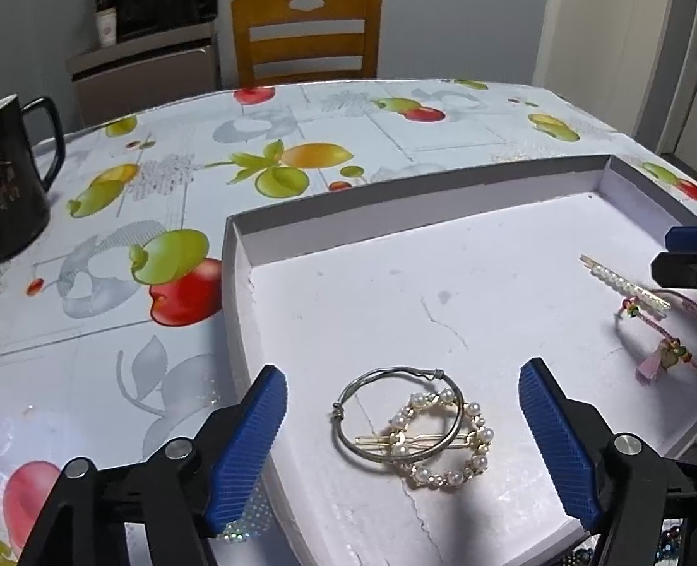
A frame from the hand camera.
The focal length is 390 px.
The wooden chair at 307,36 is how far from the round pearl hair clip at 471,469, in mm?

1083

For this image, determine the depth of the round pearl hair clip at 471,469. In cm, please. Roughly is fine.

13

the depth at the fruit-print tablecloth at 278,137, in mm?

350

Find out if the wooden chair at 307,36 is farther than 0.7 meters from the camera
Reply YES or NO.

YES.

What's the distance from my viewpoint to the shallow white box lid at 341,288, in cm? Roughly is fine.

20

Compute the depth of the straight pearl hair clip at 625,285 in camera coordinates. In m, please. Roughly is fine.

0.19

